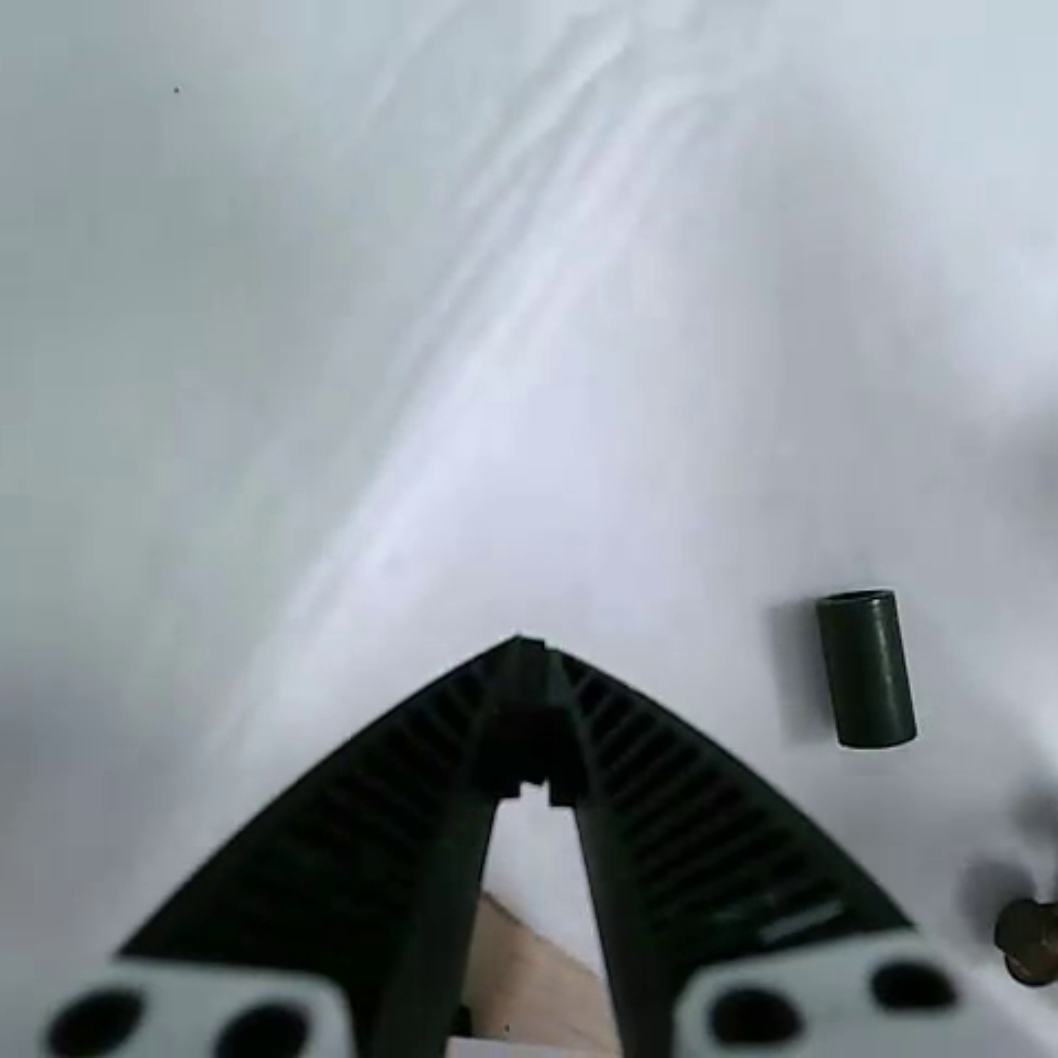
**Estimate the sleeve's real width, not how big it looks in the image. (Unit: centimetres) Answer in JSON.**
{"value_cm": 1.7}

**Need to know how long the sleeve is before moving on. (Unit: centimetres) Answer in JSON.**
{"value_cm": 3.6}

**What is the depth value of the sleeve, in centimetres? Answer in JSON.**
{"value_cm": 22.2}

